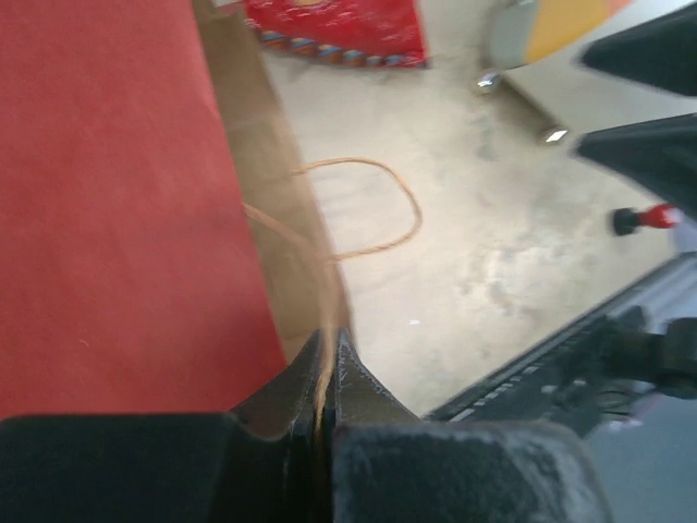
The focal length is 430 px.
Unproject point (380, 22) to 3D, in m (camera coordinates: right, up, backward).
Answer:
(0.025, 0.228, -0.395)

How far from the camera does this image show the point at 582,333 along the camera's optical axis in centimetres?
56.1

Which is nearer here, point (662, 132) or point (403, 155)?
point (662, 132)

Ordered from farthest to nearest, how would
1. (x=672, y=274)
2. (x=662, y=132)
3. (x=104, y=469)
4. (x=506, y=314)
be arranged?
(x=672, y=274)
(x=506, y=314)
(x=662, y=132)
(x=104, y=469)

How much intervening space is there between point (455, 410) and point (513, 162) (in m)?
0.310

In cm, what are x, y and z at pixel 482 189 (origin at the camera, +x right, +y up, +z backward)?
(15.5, 9.1, -50.7)

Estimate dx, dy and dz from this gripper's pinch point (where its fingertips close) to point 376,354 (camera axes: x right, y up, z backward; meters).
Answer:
(0.031, -0.065, -0.277)

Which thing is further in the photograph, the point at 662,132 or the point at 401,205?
the point at 401,205

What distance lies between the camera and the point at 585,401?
552 millimetres

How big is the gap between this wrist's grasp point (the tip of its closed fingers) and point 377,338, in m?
0.285

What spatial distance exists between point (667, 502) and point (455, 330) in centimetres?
47.2

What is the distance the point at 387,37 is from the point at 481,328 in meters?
0.327

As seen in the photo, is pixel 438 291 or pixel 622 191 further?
pixel 622 191

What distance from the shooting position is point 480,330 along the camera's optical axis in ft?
1.608

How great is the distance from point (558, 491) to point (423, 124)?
0.480m

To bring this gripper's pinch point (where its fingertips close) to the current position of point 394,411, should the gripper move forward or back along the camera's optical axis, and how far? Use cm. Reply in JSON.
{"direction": "back", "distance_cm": 7.0}

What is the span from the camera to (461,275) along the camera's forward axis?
0.482 metres

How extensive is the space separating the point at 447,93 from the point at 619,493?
579mm

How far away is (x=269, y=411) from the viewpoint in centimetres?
7.8

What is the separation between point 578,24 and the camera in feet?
1.194

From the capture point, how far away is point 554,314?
55.0 centimetres

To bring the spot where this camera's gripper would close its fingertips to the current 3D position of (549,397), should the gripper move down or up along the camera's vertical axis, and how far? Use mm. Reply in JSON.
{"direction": "down", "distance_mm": 140}

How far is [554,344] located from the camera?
543 millimetres

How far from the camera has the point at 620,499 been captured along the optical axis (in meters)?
0.573

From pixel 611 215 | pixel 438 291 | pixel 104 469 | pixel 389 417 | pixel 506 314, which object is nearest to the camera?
pixel 104 469

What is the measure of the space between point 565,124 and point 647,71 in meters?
0.304

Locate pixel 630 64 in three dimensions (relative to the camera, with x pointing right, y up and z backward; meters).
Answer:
(0.143, 0.104, -0.217)
